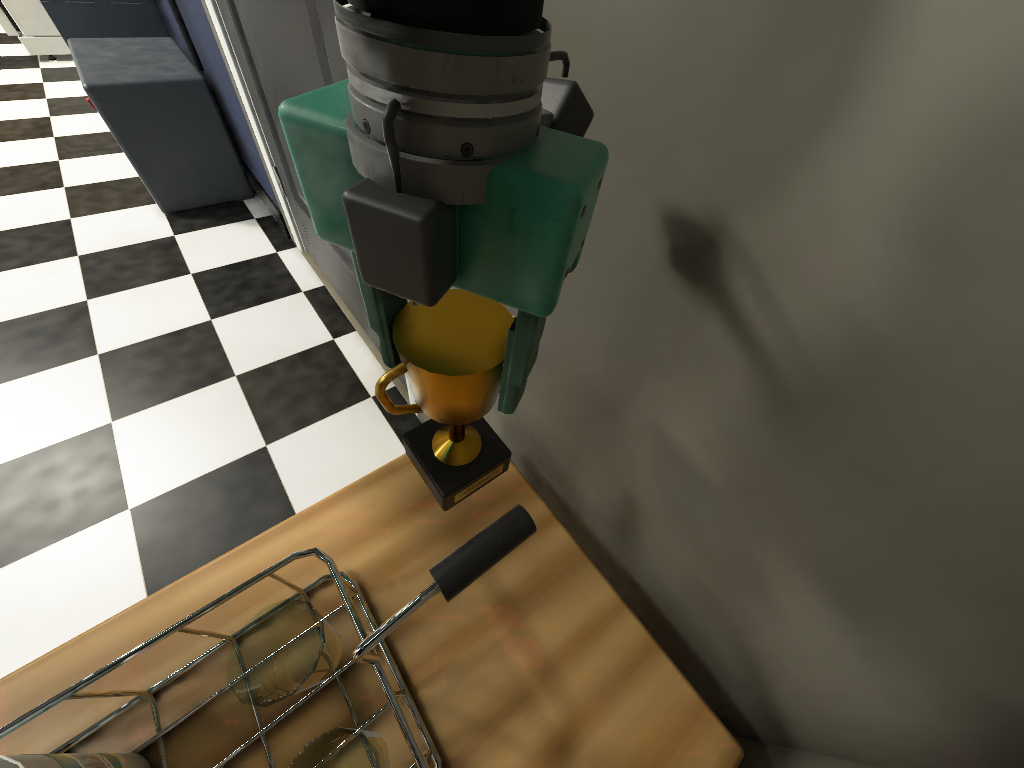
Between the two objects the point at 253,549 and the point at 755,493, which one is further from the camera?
the point at 253,549

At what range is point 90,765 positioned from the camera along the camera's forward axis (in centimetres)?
23.1

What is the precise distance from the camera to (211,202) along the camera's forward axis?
1.46 metres

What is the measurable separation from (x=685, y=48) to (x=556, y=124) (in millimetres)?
72

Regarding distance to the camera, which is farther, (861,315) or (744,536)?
(744,536)

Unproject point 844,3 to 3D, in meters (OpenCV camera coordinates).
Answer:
(0.118, -0.135, 0.133)

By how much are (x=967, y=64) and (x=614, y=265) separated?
0.534ft

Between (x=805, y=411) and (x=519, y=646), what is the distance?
0.31 m

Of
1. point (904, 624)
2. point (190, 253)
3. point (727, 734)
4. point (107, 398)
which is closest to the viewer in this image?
point (904, 624)

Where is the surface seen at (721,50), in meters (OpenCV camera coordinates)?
(0.093, -0.148, 0.166)

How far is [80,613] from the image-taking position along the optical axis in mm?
668

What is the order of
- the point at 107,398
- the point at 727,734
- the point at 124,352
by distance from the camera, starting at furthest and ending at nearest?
the point at 124,352 > the point at 107,398 > the point at 727,734

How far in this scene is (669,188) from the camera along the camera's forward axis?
0.21 meters

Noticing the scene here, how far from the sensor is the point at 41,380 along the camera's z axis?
0.94 meters

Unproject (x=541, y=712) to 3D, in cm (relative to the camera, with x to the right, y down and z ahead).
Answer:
(2.6, 28.4, 32.4)

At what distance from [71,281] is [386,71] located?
170.4 cm

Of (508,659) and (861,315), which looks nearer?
(861,315)

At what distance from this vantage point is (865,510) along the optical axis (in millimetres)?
201

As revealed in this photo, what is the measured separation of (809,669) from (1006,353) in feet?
0.89

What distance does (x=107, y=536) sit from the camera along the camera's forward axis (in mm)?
746

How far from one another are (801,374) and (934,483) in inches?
2.76

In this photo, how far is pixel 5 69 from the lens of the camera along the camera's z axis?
6.719ft

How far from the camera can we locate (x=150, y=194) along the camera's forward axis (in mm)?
1480
